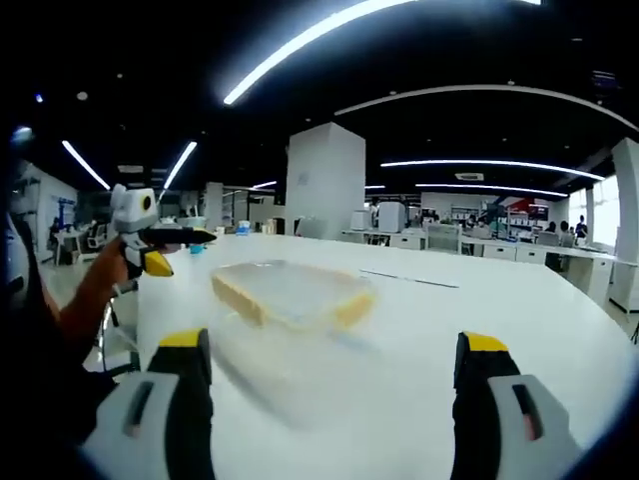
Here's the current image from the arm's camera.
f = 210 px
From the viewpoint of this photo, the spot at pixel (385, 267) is 673 millimeters away.
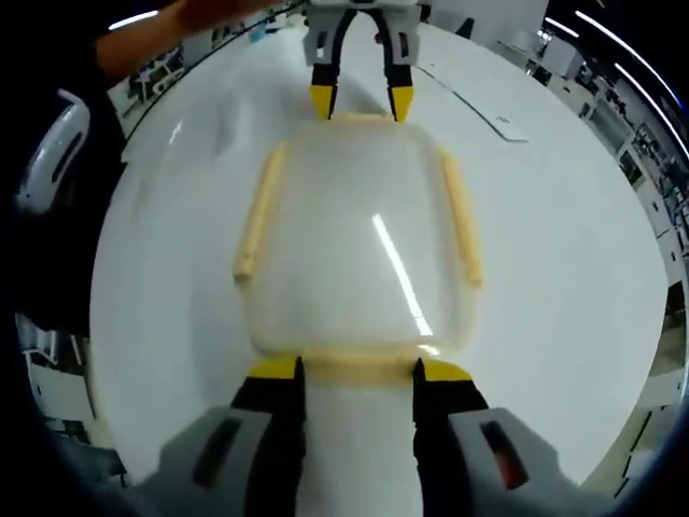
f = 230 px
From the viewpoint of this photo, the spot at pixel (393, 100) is 166 millimeters away.
